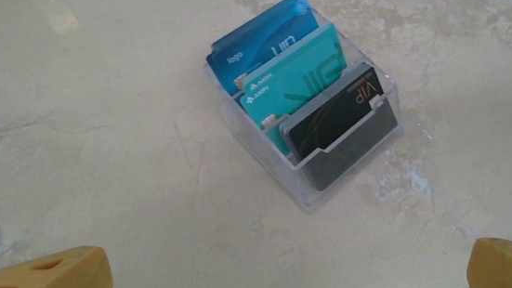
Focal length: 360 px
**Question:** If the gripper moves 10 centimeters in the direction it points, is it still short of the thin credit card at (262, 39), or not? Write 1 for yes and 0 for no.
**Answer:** 1

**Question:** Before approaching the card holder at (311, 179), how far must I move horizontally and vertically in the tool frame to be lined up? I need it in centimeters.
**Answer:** 1.8 centimeters right, 7.0 centimeters down

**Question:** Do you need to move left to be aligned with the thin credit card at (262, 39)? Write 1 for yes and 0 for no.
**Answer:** 1

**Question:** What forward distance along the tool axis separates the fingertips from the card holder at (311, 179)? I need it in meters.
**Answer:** 0.138 meters

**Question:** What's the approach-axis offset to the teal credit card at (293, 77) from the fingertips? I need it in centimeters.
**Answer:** 18.2 centimeters

